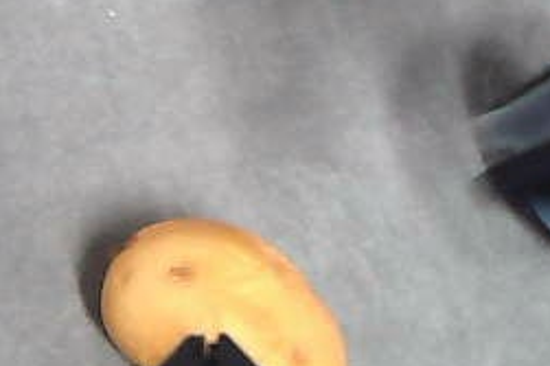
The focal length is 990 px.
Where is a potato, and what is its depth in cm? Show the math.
Pixel: (187, 277)
Endpoints: (109, 271), (345, 351)
Span in the image = √((345 − 109)² + (351 − 271)²) = 249 px
True span ≈ 9.1 cm
Distance = focal length × true span ÷ span in the image = 990 × 9.1 ÷ 249 = 36.2 cm
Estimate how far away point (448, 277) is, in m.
0.45
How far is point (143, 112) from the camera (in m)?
0.39
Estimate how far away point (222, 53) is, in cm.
42.3
